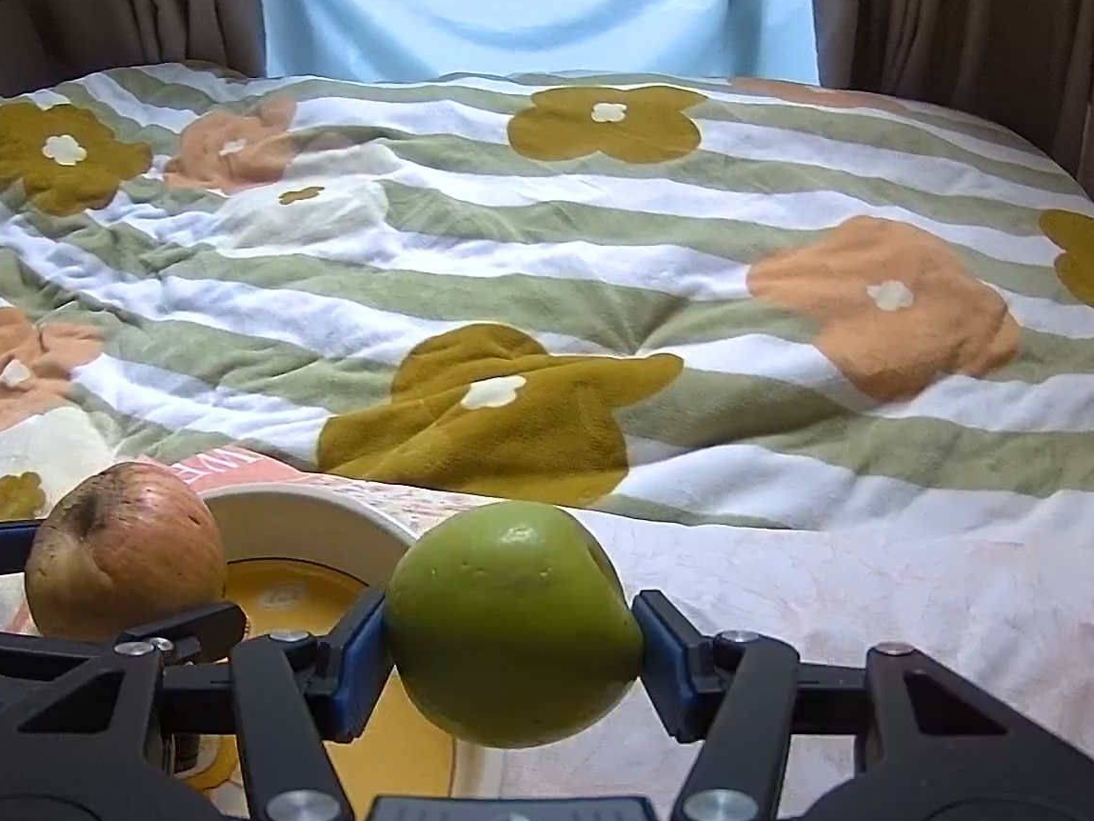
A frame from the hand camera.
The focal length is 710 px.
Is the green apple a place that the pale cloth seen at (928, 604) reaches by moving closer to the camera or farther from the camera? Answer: closer
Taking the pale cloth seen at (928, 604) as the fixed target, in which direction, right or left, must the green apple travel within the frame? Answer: right
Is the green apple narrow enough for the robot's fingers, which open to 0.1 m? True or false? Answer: true
